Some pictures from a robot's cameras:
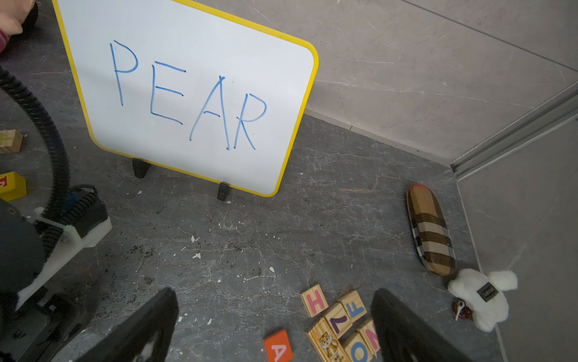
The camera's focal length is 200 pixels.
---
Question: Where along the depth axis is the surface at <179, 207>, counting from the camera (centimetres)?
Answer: 32.0 centimeters

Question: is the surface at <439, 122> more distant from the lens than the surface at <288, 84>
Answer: Yes

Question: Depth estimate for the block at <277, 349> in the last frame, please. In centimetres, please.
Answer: 25.3 centimeters

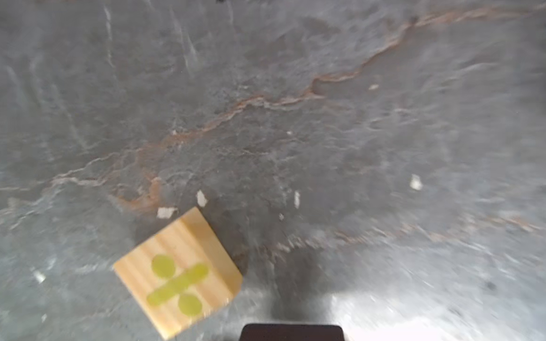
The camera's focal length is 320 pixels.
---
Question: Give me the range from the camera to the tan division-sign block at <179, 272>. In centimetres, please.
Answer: 10.2 centimeters

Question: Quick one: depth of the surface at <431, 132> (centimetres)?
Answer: 9.8 centimeters

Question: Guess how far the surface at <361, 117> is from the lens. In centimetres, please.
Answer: 10.0 centimeters

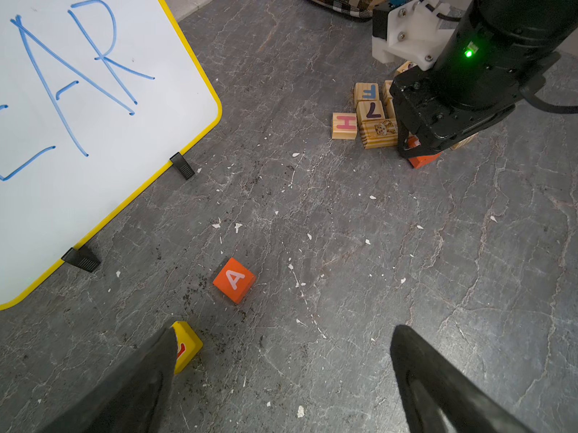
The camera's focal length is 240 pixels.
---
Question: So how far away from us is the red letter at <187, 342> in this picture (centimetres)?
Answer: 21.4 centimeters

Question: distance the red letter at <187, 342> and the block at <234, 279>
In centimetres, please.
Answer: 6.2 centimeters

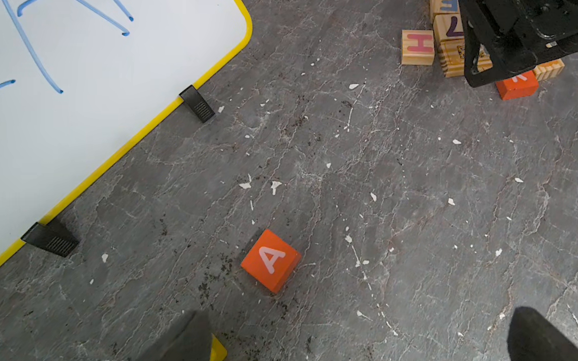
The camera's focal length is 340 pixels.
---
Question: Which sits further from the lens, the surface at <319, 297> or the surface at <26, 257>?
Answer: The surface at <26, 257>

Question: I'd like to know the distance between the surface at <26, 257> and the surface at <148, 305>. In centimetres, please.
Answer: 10.5 centimeters

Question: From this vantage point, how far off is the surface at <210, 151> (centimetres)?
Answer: 31.0 centimeters

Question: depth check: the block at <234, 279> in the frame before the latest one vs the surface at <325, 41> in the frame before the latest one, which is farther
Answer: The surface at <325, 41> in the frame before the latest one

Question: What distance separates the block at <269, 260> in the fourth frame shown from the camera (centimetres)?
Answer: 25.4 centimeters

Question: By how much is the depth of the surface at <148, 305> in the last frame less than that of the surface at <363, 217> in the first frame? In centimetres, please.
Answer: 10.9 centimeters

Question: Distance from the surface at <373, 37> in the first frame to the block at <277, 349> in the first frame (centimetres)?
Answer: 49.1 centimeters

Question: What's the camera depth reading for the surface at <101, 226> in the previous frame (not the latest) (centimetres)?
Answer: 25.7 centimeters

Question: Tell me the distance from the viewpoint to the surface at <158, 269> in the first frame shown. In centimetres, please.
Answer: 27.6 centimeters

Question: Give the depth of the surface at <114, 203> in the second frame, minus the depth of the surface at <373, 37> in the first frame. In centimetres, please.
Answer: -25.5 centimeters

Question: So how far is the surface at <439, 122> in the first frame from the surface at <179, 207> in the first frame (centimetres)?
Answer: 57.7 centimeters

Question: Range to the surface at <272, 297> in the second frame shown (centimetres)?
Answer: 11.4 centimeters

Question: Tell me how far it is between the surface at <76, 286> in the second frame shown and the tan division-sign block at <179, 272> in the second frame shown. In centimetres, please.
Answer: 5.3 centimeters

